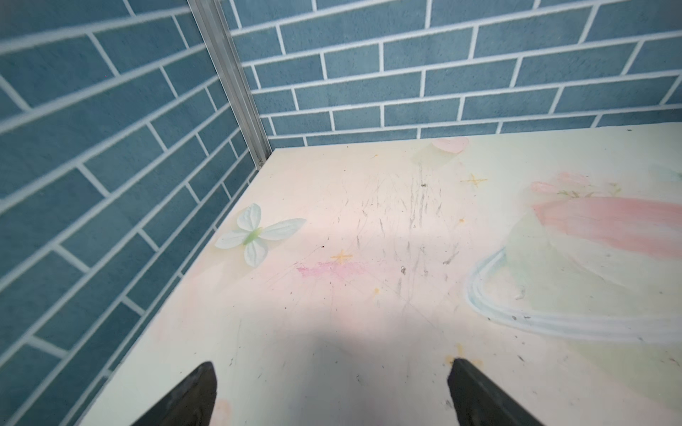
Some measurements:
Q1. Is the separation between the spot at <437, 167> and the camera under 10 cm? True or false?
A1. False

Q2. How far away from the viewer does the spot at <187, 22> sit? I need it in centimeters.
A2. 34.6 cm

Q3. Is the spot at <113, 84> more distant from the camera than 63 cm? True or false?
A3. False

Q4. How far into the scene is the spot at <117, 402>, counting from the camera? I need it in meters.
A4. 0.203 m

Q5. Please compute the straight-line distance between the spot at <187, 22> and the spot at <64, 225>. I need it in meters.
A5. 0.305 m

